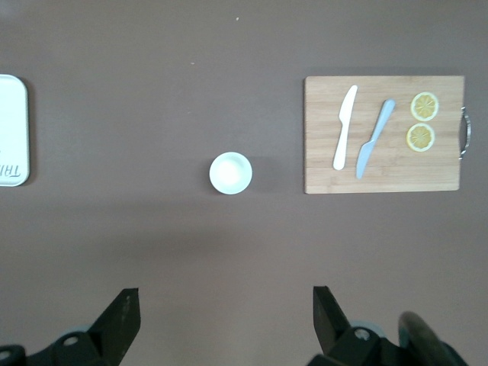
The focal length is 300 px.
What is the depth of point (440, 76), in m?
0.61
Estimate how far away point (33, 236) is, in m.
0.61
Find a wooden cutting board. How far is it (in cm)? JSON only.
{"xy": [395, 168], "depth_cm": 62.0}
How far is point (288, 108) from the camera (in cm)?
60.8
